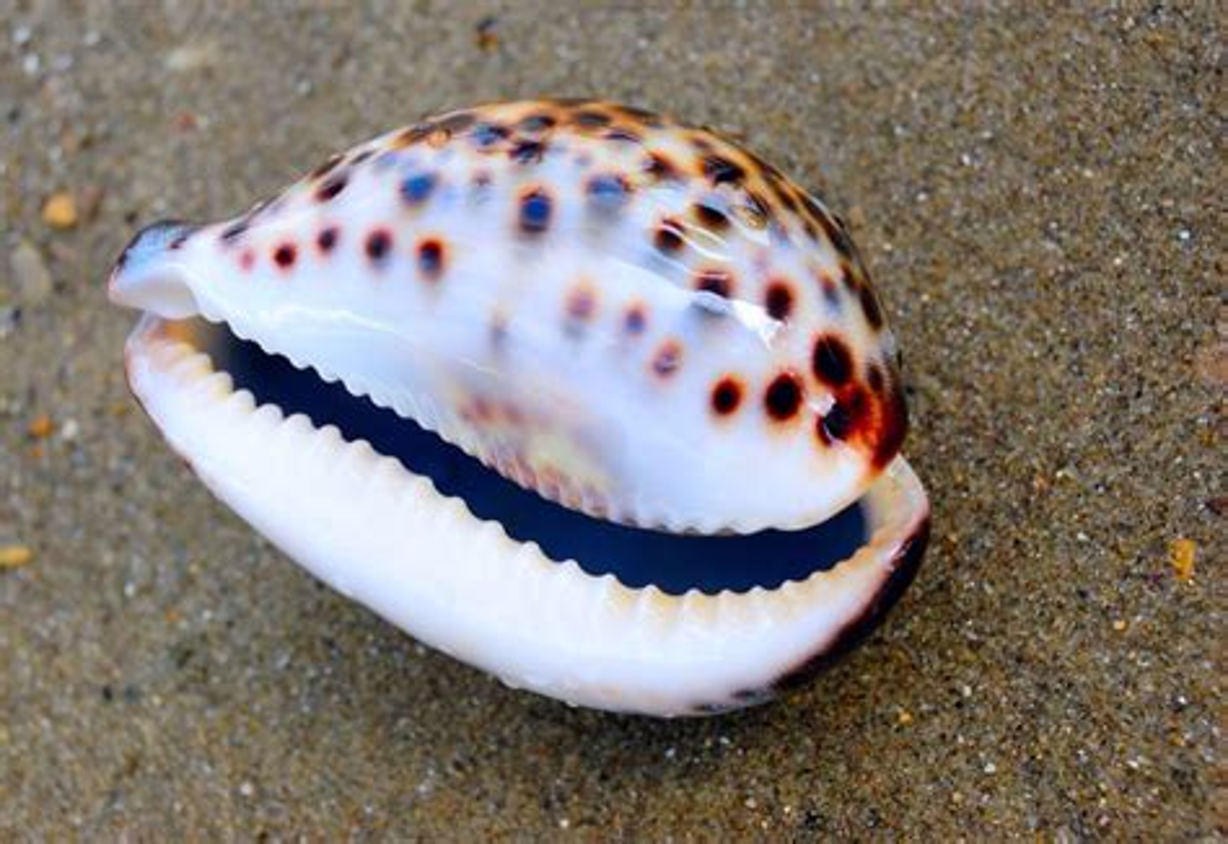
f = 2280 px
What's the depth to the spotted shell near (553,397), in centimetres?

~20.6cm

Find the depth of point (1063,32). Report lengths in centimetres.

~23.6cm

How far is it from the spotted shell near (553,397) over to point (1063,32), in centimetres?

~7.1cm

What's the difference between how far point (260,107) is and how far point (926,658) is from the camera, in centimetres?

~4.2cm

is point (643,614) closer than 10cm to the camera
Reply YES or NO.

NO

Estimate the real-world distance between point (643,614) and point (926,658). Report lengths in centimetres.

~3.1cm

